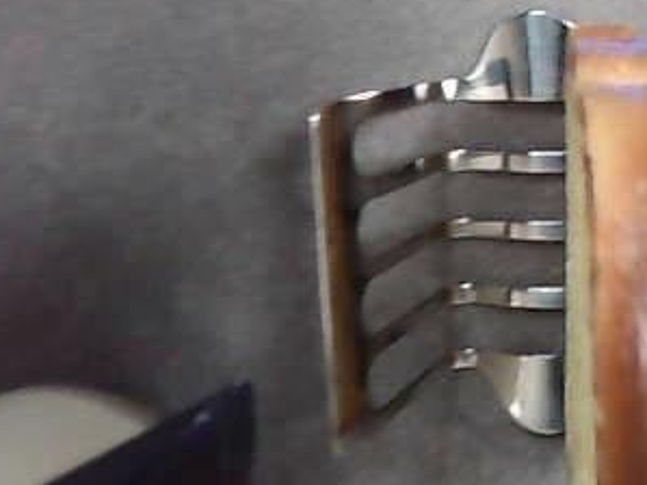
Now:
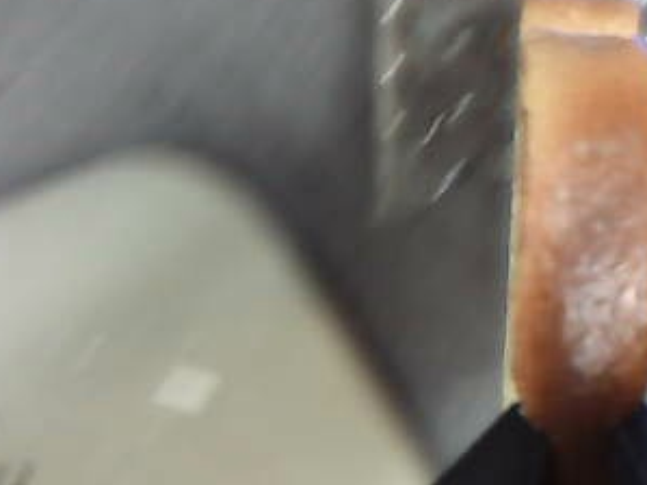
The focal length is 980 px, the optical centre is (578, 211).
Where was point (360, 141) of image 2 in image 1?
[293, 344]
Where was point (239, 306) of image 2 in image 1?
out of view
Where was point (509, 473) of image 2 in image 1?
on the gripper
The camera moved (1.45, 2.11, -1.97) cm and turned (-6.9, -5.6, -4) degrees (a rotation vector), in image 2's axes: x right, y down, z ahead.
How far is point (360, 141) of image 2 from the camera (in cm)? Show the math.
In image 1: (293, 344)
Lens distortion: small
With the camera's turn undone = (293, 344) rotated by (6.9, 5.6, 4) degrees = (392, 207)
Parallax in y = 207 - 141 = 66 px
Pixels from centre = 207 - 211 = -4 px
Depth = (focal length * move down - pixels from centre * move ahead) / parallax = (980 * 2.11 - (-4) * (-1.97)) / 66 = (2067.8 - 7.88) / 66 = 2059.92 / 66 = 31.2 cm
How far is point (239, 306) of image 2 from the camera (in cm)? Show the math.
In image 1: out of view, so can't triangulate
Depth ≈ 27.8 cm
